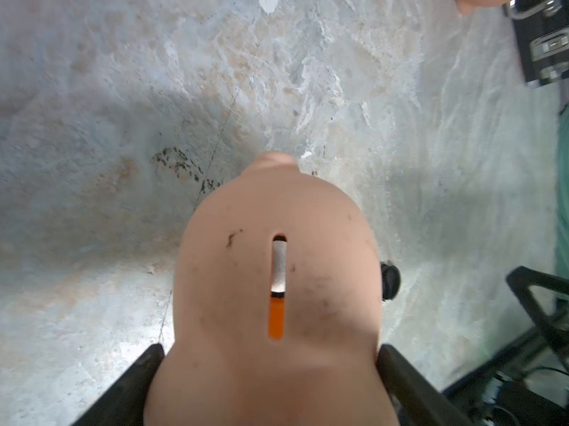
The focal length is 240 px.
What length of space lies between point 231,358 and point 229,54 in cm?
18.5

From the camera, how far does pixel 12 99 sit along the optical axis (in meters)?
0.120

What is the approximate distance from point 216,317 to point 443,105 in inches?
13.57

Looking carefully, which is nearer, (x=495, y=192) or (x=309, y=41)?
(x=309, y=41)

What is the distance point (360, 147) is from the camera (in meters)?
0.241

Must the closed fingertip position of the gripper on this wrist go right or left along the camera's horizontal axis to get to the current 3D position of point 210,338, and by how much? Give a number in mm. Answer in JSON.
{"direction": "left", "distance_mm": 18}

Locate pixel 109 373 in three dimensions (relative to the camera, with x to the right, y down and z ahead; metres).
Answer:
(-0.113, 0.097, 0.144)

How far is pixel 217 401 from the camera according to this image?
0.067 m

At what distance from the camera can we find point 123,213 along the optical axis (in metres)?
0.145

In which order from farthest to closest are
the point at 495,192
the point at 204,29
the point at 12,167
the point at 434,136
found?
1. the point at 495,192
2. the point at 434,136
3. the point at 204,29
4. the point at 12,167

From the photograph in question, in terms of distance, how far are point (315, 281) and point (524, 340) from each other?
55.7 centimetres

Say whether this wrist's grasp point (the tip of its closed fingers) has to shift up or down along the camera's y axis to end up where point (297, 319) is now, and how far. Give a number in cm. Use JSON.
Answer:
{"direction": "up", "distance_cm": 2.0}

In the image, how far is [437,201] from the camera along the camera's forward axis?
30.4cm

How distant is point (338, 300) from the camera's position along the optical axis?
3.15 inches

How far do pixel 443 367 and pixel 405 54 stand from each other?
0.360 m

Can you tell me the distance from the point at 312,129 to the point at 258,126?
51mm

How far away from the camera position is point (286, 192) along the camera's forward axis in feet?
0.291

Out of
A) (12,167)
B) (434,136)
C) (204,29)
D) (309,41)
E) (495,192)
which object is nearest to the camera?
(12,167)

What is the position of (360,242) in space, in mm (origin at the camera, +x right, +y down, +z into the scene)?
(27, 10, 89)

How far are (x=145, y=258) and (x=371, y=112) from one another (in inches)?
9.28

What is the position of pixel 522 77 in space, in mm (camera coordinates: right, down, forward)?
(358, -192, 392)

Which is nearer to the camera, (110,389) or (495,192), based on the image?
(110,389)

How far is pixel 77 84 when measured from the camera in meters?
0.133

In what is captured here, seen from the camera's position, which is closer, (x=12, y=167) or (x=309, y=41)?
(x=12, y=167)

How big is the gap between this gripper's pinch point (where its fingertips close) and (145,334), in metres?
0.108

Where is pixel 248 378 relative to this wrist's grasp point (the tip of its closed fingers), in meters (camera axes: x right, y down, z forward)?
(-0.004, -0.004, -0.021)

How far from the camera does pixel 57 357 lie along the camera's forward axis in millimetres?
131
